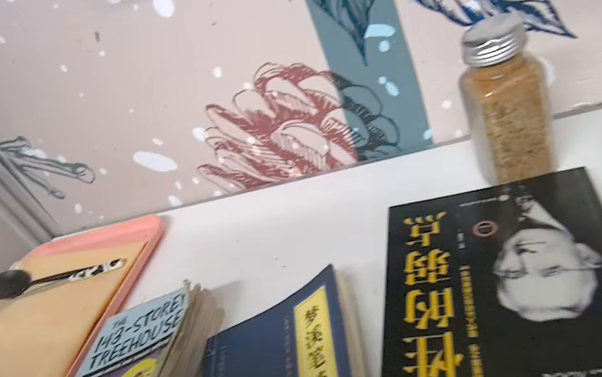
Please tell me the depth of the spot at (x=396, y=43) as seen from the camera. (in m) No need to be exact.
0.46

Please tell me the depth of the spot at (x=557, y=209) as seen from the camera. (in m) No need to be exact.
0.30

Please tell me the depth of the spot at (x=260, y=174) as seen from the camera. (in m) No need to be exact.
0.58

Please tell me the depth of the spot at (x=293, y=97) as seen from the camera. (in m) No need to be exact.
0.52

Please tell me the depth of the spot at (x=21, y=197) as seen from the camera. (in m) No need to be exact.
0.73

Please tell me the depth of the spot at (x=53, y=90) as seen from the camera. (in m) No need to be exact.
0.61

